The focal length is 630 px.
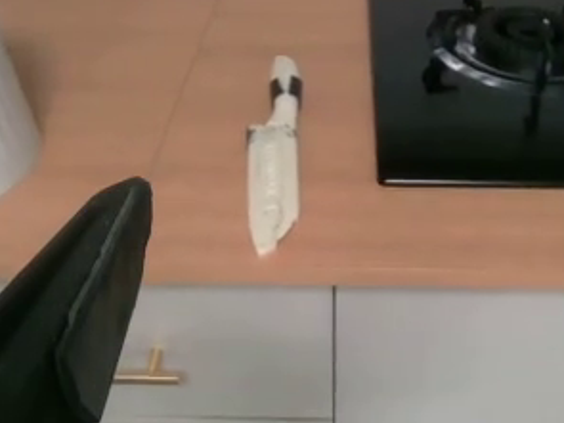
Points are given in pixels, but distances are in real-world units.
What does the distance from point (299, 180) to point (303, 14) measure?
0.261 m

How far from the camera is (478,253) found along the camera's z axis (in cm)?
41.2

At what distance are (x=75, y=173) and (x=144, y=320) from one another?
0.121 meters

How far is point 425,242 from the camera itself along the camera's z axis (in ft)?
1.373

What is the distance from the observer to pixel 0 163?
478 mm

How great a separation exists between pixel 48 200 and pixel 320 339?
225 mm

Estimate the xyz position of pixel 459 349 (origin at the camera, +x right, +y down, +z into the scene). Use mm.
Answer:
(143, 111, 487)

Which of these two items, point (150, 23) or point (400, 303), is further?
point (150, 23)

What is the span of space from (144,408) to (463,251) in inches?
13.59

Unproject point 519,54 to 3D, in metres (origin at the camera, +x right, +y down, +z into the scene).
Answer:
(0.222, -0.147, 0.563)

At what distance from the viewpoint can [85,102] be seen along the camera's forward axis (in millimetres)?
550

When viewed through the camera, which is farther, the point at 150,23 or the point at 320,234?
the point at 150,23

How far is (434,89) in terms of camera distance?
53.9 centimetres

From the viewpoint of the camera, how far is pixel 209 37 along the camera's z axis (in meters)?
0.623

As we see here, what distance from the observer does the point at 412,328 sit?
467 millimetres

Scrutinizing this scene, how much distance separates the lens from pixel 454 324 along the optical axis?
18.03 inches

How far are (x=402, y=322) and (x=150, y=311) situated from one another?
0.615 feet

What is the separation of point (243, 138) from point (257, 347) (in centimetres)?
16.7

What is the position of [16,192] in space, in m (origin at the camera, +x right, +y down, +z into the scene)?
(-0.191, -0.013, 0.471)

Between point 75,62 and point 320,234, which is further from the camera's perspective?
point 75,62

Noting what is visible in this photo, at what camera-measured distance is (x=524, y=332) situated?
1.514 feet
